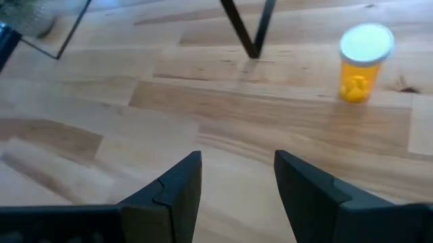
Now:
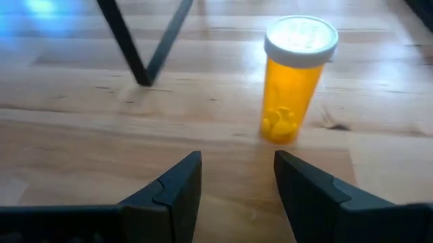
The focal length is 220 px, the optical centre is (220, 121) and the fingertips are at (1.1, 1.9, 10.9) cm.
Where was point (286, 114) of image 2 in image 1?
[360, 82]
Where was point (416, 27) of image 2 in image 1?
out of view
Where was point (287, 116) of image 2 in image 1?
[361, 84]
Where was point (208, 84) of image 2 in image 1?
[302, 55]
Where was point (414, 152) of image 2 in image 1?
out of view
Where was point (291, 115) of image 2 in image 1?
[365, 83]
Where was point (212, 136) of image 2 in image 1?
[303, 96]
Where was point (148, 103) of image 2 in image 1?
[258, 72]
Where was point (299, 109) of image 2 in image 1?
[370, 80]
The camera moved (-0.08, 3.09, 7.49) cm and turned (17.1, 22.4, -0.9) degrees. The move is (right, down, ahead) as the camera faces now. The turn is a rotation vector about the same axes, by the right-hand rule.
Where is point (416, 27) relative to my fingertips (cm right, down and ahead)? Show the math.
Same point in image 1: out of view, so can't triangulate
Depth by eye ≈ 18.5 cm
Right of the camera ≈ 16.7 cm
Down from the camera ≈ -8.1 cm
From the fingertips = (right, down, depth) − fingertips = (16.7, -8.1, 18.5) − (1.1, 1.9, 10.9) = (15.6, -10.0, 7.6) cm
Between the fingers? no
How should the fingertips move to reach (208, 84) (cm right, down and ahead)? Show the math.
Same point in image 1: (302, 55)
Lens distortion: small
With the camera's turn undone = (302, 55) rotated by (-17.1, -22.4, 0.9) degrees = (211, 126)
Shift in y = 126 − 84 = 42 px
Pixels from centre = 126 − 121 = 5 px
Depth = (focal length × move down − pixels from centre × move ahead) ÷ shift = (220 × 3.09 − 5 × 7.49) ÷ 42 = (679.8 − 37.45) ÷ 42 = 642.35 ÷ 42 = 15.3 cm
Right of the camera = (x − centre x) × depth ÷ focal length = (208 − 220) × 15.3 ÷ 220 = -0.8 cm
Down from the camera = (y − centre y) × depth ÷ focal length = (84 − 121) × 15.3 ÷ 220 = -2.6 cm
From the fingertips = (right, down, depth) − fingertips = (-0.8, -2.6, 15.3) − (1.1, 1.9, 10.9) = (-1.9, -4.5, 4.4) cm
Between the fingers? no
